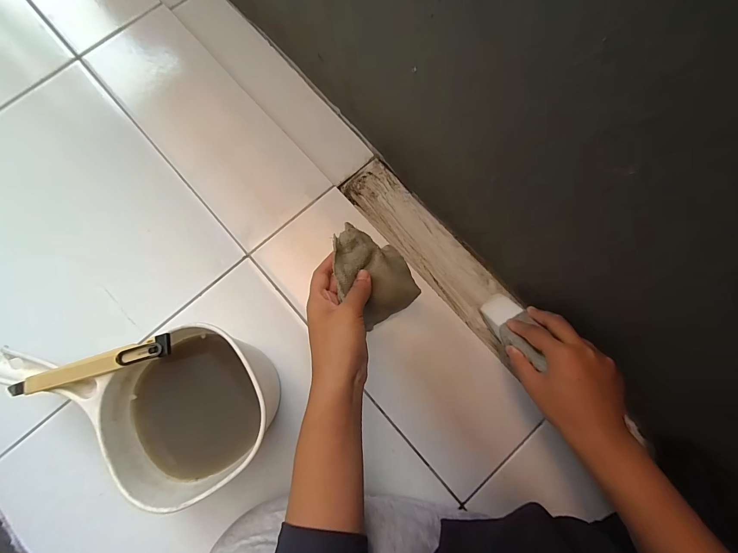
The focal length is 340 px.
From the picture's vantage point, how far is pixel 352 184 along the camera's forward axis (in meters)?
0.48

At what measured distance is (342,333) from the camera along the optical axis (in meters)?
0.28

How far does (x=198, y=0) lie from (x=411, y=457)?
0.74 metres

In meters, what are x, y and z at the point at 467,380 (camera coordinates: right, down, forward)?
(0.131, 0.139, 0.449)

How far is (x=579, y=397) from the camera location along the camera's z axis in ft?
0.99

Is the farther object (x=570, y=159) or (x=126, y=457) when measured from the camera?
(x=570, y=159)

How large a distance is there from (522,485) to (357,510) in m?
0.23

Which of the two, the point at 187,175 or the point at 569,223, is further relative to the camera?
the point at 187,175

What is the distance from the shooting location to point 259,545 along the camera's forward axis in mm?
289

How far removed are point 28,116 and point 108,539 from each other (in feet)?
1.93

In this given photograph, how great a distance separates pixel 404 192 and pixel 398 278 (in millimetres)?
186

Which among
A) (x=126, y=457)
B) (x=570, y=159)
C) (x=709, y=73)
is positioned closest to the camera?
(x=709, y=73)

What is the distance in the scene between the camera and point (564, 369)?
31.3 cm

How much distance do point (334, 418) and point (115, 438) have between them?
214 millimetres

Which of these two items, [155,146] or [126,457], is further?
[155,146]

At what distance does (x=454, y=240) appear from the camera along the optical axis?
46.2cm

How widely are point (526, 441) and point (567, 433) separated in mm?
111

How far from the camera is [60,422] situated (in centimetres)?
42.0

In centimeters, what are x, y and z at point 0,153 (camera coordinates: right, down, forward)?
(-51.9, -17.3, 47.3)

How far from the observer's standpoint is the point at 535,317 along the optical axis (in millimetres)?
378

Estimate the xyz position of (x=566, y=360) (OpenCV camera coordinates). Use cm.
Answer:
(18.4, 7.9, 31.4)

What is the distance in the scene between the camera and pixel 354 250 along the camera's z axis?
0.34 metres

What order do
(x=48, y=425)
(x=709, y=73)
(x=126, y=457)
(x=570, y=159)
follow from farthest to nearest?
(x=48, y=425) → (x=570, y=159) → (x=126, y=457) → (x=709, y=73)
